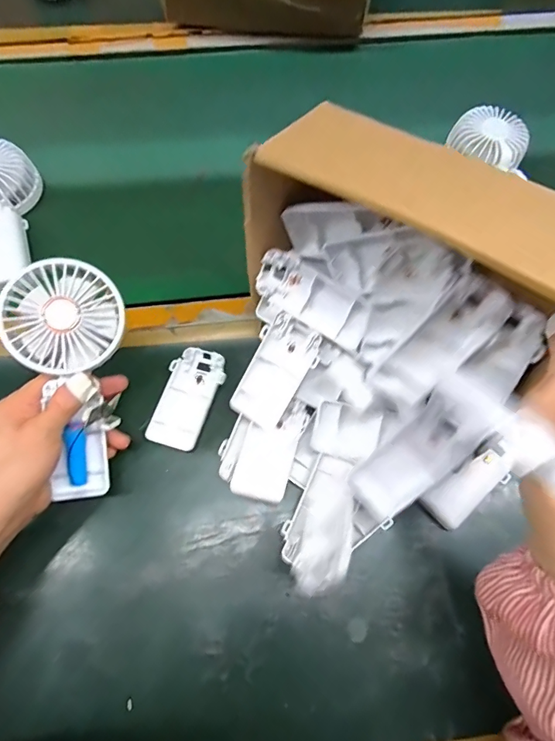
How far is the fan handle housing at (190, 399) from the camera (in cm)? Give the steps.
Edge pixels: (205, 350), (169, 447)
True size ≈ 9.5 cm
Size in pixels = sqrt((205 - 169)^2 + (447 - 350)^2) = 103 px
Focal length ≈ 430 px
Depth = focal length * true size / size in pixels = 430 * 9.5 / 103 = 39.7 cm
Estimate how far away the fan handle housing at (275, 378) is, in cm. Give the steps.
Edge pixels: (300, 324), (250, 421)
True size ≈ 9.2 cm
Size in pixels = sqrt((300 - 250)^2 + (421 - 324)^2) = 109 px
Depth = focal length * true size / size in pixels = 430 * 9.2 / 109 = 36.3 cm
